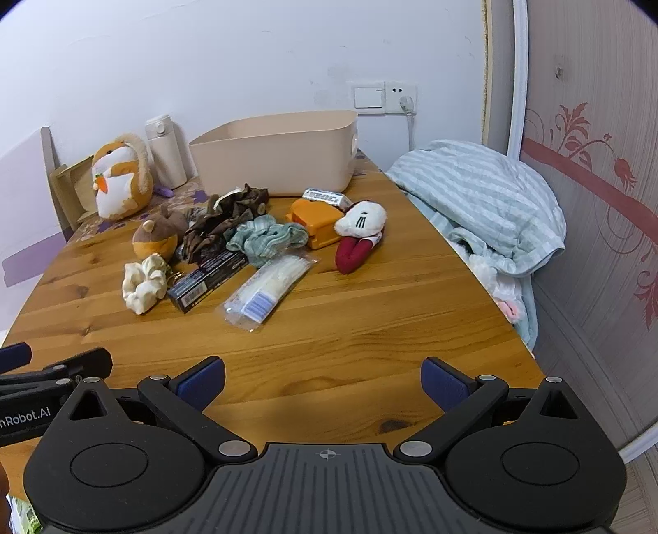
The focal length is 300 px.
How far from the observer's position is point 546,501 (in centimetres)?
3.4

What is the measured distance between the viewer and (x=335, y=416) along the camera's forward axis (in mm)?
219

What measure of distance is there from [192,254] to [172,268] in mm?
82

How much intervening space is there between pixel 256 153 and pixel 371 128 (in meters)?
0.378

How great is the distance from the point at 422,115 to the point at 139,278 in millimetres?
735

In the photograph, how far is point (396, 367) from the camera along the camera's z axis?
24.7 centimetres

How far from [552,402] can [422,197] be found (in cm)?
50.2

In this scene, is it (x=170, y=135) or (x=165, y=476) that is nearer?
(x=165, y=476)

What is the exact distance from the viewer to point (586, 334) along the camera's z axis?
0.517m

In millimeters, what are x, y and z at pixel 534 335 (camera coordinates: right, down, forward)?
(443, 100, 538)

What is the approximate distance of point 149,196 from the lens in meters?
0.551

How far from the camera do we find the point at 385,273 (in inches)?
13.33

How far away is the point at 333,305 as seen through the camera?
0.309 metres

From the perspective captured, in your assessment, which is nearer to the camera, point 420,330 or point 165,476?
point 165,476

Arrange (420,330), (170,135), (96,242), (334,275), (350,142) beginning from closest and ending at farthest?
(420,330), (334,275), (350,142), (96,242), (170,135)

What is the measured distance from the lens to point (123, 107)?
0.521 m

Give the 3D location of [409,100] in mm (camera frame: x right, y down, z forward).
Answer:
(204, -459, 628)

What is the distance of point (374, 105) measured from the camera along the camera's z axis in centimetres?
64.4

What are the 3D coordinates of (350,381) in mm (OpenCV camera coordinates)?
(20, 75, 241)

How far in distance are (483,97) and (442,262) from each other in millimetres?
658

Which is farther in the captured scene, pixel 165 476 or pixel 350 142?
pixel 350 142

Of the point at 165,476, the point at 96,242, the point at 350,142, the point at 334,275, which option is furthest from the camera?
the point at 96,242

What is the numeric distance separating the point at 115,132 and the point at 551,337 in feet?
4.025
